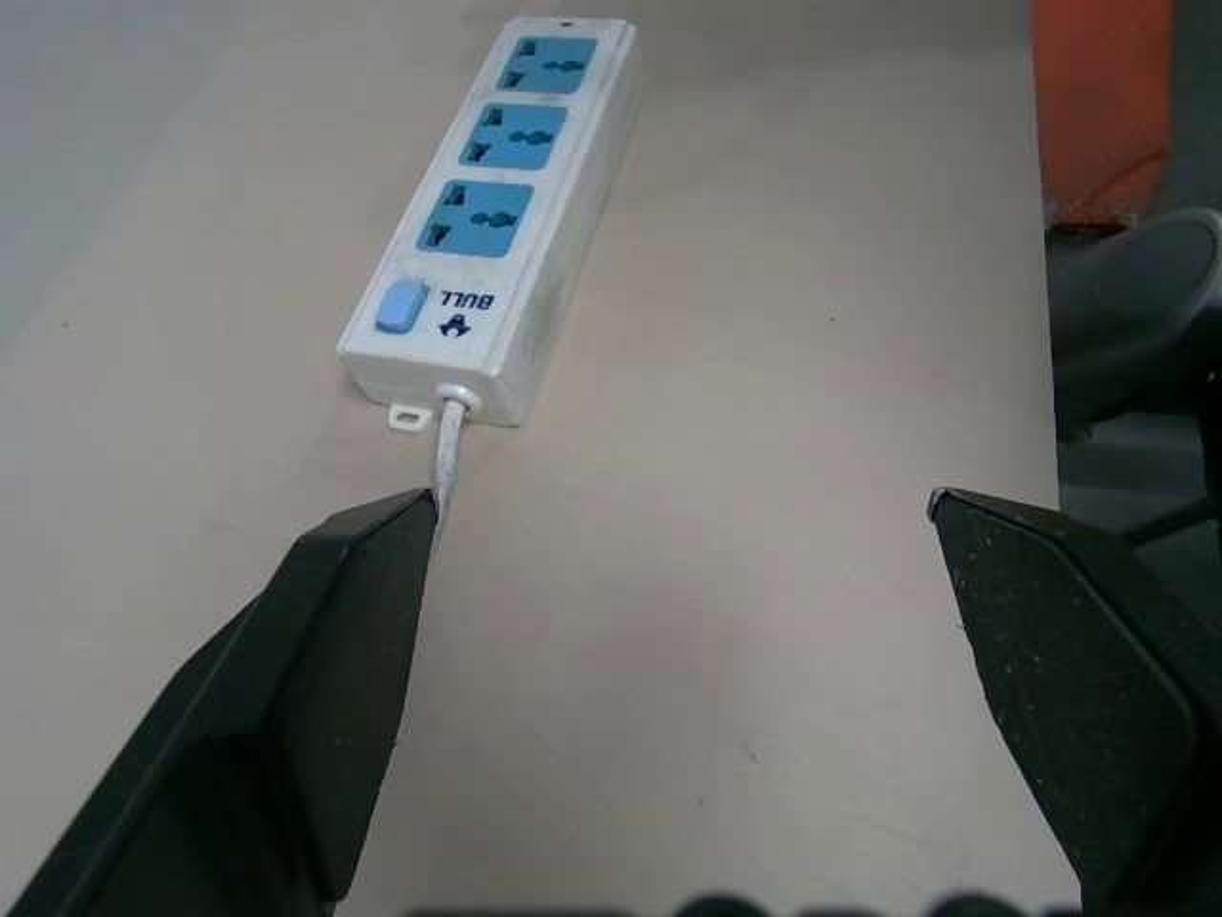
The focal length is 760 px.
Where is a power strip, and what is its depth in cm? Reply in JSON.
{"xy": [455, 319], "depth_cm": 22.9}
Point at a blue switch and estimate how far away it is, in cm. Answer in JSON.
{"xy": [401, 306], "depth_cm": 23.1}
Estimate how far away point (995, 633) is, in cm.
8.8
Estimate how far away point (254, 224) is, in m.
0.316
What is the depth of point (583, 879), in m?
0.184
